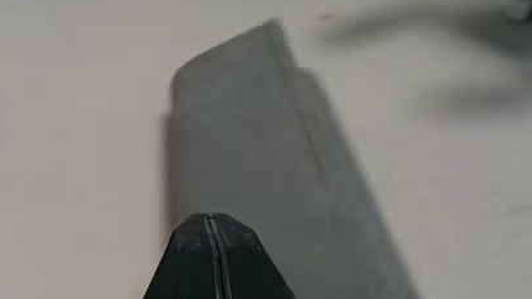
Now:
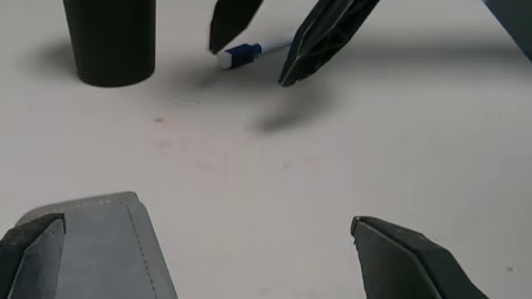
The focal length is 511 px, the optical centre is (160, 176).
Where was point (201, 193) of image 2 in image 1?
[369, 87]
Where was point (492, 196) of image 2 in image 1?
out of view
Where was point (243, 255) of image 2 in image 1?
[415, 147]
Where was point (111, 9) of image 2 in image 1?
out of view
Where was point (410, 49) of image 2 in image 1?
out of view
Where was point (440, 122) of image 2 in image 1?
out of view
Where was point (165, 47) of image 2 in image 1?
out of view
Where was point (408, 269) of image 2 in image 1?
on the gripper
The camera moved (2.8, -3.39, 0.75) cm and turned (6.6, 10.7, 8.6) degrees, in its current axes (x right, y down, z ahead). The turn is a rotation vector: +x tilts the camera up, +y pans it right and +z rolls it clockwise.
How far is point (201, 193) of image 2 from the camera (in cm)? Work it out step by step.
In image 1: (369, 87)
Lens distortion: small
Without the rotation = (369, 87) rotated by (-6.6, -10.7, -8.6) degrees = (252, 129)
Parallax in y = 129 - 193 = -64 px
Pixels from centre = 129 - 176 = -47 px
Depth = (focal length × move down - pixels from centre × move ahead) / parallax = (511 × (-3.39) - (-47) × 0.75) / (-64) = (-1732.29 - (-35.25)) / (-64) = -1697.04 / (-64) = 26.5 cm
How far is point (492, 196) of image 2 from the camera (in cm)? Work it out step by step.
In image 1: out of view, so can't triangulate
Depth ≈ 24.6 cm
